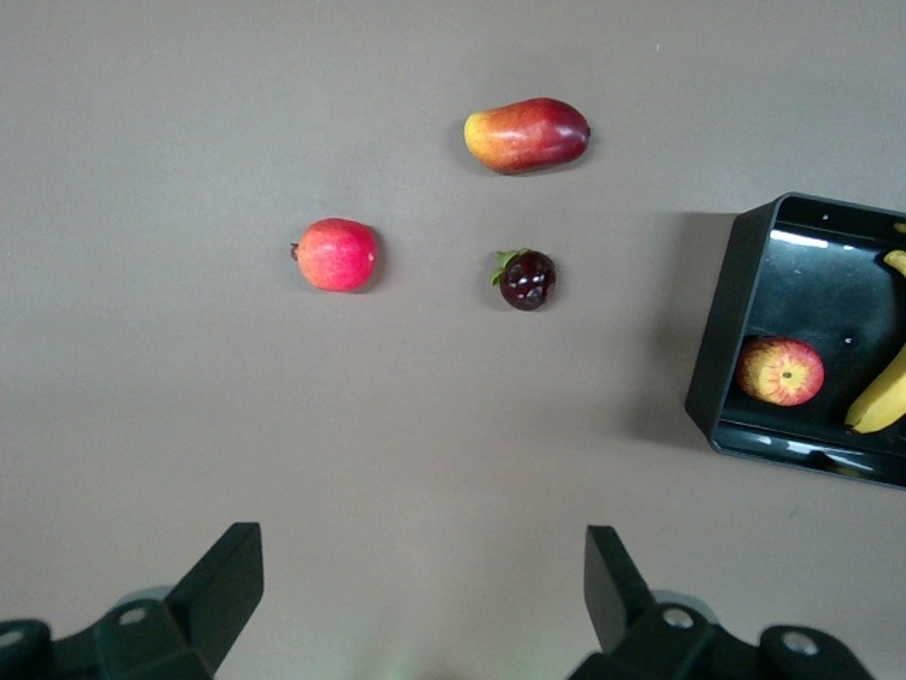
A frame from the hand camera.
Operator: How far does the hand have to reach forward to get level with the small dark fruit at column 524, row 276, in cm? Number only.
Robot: 39.4
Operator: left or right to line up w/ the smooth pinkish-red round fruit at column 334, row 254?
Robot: left
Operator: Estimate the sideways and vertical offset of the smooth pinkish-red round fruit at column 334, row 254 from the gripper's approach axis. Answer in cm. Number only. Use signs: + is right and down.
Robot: [-11.3, -12.0]
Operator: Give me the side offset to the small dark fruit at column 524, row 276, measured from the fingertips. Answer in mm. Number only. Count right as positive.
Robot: 76
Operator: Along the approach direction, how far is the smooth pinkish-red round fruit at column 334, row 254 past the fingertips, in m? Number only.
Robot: 0.394
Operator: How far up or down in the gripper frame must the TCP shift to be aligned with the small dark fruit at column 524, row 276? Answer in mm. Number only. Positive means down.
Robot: -97
